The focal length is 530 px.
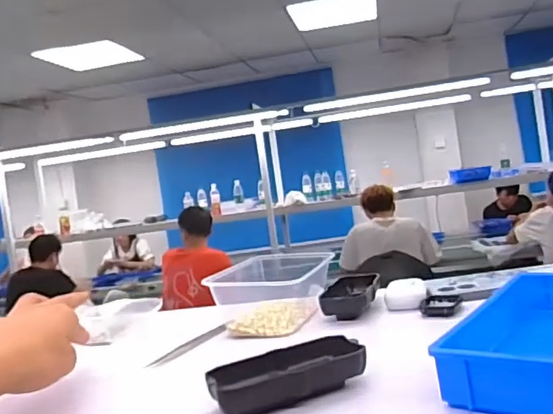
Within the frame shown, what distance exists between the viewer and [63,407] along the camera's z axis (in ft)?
1.45

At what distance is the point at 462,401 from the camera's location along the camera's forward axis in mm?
314

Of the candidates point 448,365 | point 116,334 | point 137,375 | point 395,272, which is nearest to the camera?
point 448,365

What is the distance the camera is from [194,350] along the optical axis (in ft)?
1.73

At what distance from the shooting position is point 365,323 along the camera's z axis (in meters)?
0.54

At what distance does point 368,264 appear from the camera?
996 mm

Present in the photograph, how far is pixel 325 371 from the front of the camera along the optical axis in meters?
0.37

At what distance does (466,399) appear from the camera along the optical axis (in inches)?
12.29

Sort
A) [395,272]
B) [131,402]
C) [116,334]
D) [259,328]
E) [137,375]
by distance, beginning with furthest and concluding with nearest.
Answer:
[395,272] > [116,334] > [259,328] > [137,375] > [131,402]

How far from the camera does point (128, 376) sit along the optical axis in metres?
0.49

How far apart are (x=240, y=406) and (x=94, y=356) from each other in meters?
0.25

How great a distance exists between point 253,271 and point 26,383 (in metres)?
0.33

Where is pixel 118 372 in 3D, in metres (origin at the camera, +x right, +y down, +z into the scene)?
(-0.146, 0.153, 0.503)

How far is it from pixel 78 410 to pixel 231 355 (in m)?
0.14

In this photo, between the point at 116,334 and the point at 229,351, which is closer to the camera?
the point at 229,351

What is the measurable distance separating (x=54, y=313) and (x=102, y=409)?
8.7 centimetres

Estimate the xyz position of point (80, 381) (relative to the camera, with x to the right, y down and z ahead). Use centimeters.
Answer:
(-17.6, 15.8, 49.1)

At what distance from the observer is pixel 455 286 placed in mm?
582

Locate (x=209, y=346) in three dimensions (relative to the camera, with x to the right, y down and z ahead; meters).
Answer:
(-0.066, 0.138, 0.531)

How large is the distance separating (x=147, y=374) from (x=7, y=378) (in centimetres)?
15.2

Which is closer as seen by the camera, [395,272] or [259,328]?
[259,328]

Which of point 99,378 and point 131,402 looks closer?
point 131,402
